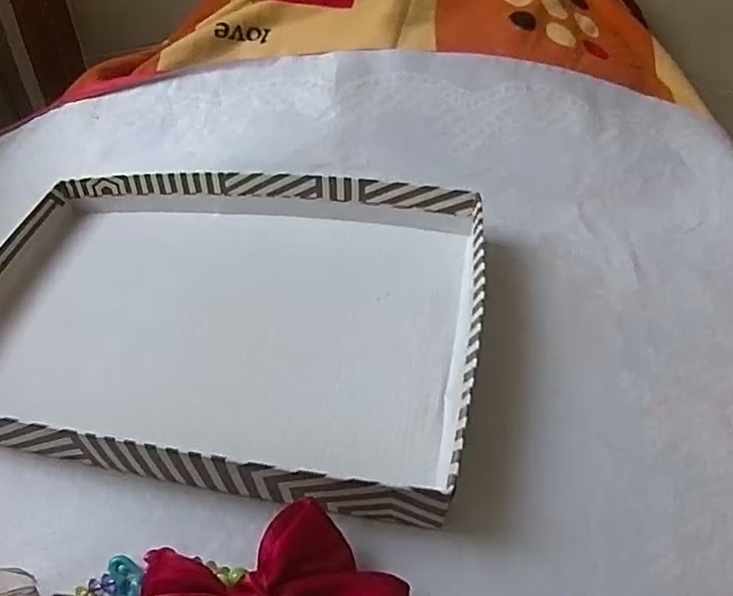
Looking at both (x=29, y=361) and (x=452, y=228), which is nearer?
(x=29, y=361)

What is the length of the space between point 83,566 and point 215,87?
41.1 centimetres

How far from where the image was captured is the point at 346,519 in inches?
9.84

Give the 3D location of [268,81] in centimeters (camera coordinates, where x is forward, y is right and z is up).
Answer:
(48.6, -8.0, 19.4)

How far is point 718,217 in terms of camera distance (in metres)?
0.419

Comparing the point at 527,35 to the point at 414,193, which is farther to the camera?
the point at 527,35

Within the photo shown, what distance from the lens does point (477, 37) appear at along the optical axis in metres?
0.501

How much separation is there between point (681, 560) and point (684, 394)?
10.7cm

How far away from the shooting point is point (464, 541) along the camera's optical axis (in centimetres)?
24.3

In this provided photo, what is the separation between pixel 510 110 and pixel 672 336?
0.224m

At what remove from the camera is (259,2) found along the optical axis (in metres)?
0.530

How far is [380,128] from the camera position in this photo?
0.452 m

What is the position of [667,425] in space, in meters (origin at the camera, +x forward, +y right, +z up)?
(0.292, 0.170, -0.062)

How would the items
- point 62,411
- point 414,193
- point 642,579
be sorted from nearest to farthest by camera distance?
point 642,579, point 62,411, point 414,193

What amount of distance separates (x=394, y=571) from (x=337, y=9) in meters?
0.504

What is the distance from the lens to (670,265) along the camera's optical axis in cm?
38.9

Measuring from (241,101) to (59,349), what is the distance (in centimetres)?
26.4

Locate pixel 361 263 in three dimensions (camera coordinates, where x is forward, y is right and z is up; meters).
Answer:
(0.381, -0.003, 0.023)

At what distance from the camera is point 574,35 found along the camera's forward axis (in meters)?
0.523

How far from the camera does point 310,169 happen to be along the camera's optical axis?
0.437 meters

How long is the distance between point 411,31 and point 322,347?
33.8cm

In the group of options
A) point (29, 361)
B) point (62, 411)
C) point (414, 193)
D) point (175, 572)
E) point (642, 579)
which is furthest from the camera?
point (414, 193)

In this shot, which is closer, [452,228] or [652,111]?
[452,228]
